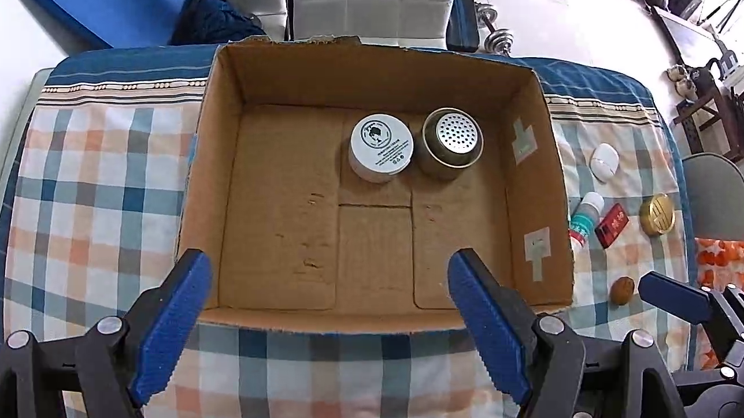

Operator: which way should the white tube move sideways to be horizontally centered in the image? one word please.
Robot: left
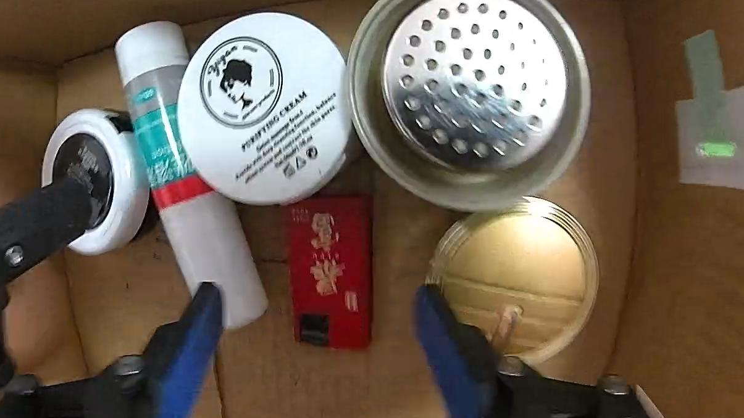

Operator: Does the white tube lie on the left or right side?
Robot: left
